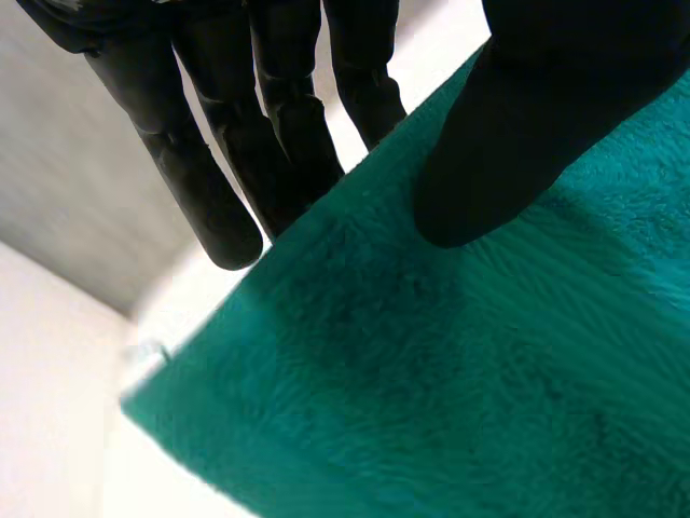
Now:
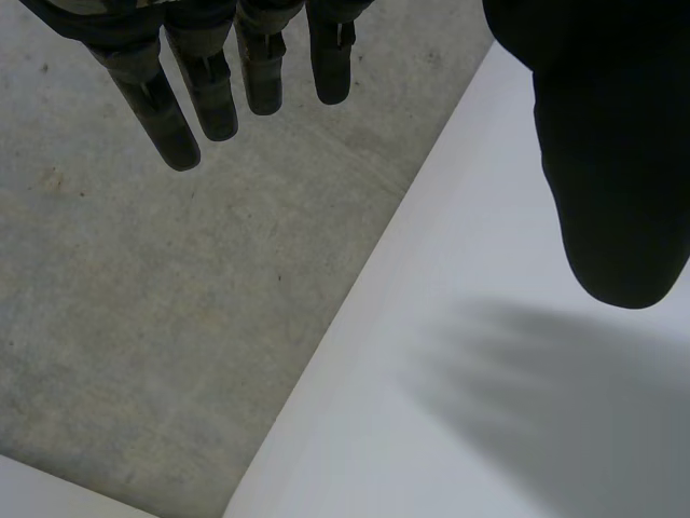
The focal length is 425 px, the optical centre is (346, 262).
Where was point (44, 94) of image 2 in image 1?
out of view
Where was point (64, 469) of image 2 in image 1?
out of view
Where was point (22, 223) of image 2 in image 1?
out of view
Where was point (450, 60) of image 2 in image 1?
out of view
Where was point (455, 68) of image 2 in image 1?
out of view
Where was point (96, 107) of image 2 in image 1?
out of view
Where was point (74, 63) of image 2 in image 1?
out of view
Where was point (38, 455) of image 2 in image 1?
out of view
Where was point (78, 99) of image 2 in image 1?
out of view
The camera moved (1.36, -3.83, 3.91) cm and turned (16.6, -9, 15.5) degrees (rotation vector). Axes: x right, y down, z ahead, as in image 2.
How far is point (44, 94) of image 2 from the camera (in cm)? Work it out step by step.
In image 1: out of view, so can't triangulate
Depth by eye ≈ 51.9 cm
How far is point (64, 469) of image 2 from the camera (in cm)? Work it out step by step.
In image 1: out of view, so can't triangulate
Depth by eye ≈ 53.8 cm
